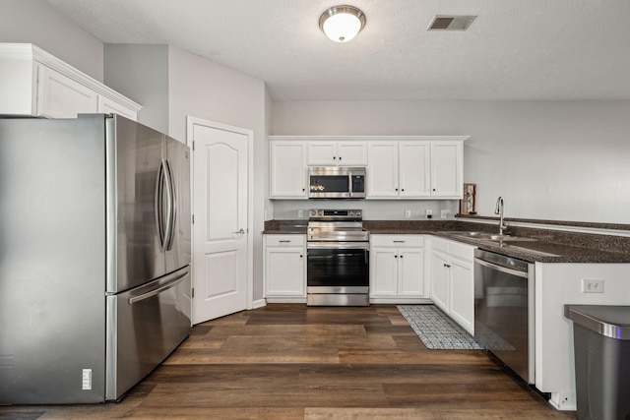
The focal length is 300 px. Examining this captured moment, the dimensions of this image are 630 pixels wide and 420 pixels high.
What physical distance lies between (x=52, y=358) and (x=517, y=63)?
486cm

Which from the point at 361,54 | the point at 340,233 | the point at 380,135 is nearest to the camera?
the point at 361,54

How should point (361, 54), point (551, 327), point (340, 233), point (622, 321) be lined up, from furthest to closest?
1. point (340, 233)
2. point (361, 54)
3. point (551, 327)
4. point (622, 321)

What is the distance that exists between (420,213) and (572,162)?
8.14 feet

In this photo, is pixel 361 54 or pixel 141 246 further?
pixel 361 54

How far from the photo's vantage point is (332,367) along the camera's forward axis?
7.61 ft

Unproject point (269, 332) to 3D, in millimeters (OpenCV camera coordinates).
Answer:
(-448, 1204, 2963)

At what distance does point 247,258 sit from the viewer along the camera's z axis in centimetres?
367

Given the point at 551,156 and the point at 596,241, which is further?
the point at 551,156

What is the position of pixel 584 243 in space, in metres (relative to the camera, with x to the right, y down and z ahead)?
(2.00, 0.25, 2.25)

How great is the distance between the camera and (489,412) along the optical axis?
182cm

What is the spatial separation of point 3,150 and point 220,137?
1839 millimetres

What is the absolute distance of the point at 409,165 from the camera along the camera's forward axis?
417 centimetres

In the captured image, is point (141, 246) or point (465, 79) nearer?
point (141, 246)

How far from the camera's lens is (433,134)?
455cm

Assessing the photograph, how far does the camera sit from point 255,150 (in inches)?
148

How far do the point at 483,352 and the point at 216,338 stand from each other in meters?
2.37

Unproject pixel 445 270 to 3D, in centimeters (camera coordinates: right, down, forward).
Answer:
(141, 66, 328)

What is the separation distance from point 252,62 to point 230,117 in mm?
657

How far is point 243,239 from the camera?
143 inches

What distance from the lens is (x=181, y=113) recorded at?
317 centimetres

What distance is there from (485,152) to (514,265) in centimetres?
308

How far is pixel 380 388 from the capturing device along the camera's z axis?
2.06m
